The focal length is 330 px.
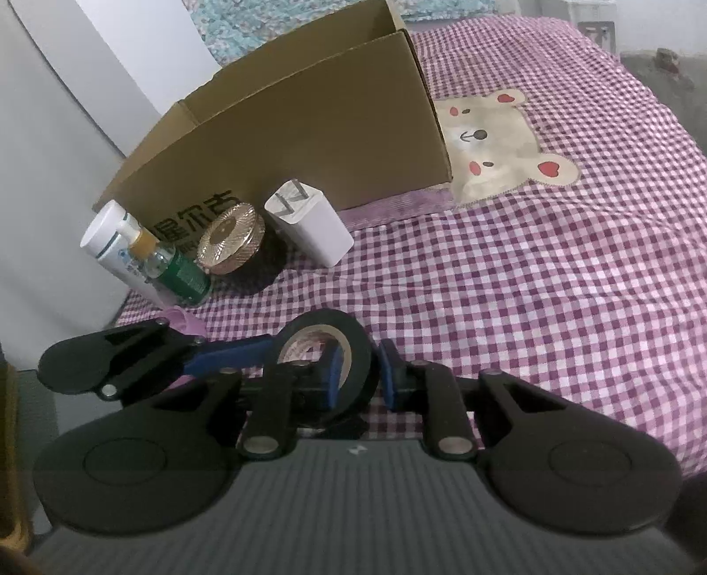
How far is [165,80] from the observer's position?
906mm

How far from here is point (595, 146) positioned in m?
0.187

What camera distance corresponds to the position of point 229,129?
0.593 ft

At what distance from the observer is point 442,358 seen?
6.50 inches

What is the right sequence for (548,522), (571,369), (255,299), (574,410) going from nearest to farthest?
(548,522) → (574,410) → (571,369) → (255,299)

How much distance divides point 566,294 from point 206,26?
167.8 cm

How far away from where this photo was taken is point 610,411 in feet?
0.368

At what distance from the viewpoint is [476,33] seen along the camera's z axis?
35.1 centimetres

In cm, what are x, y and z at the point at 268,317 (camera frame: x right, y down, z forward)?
(-6.6, 2.2, 22.8)

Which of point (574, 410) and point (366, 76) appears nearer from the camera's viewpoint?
point (574, 410)

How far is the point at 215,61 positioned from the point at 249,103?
59.47 inches

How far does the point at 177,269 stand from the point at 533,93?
352mm

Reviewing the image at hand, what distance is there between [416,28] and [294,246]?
52.80 inches

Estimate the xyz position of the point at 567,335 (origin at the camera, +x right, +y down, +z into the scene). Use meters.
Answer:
(0.104, 0.025, 0.141)

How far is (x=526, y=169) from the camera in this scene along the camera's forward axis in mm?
203

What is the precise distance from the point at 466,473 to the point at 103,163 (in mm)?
1524

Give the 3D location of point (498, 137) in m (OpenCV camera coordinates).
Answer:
(0.110, -0.119, 0.228)

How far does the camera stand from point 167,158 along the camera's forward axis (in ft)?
0.654

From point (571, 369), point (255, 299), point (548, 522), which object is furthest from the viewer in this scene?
point (255, 299)

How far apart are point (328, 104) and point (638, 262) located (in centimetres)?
20.1

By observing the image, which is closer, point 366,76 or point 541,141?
point 366,76

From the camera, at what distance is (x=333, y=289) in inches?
8.51

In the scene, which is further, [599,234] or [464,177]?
[464,177]
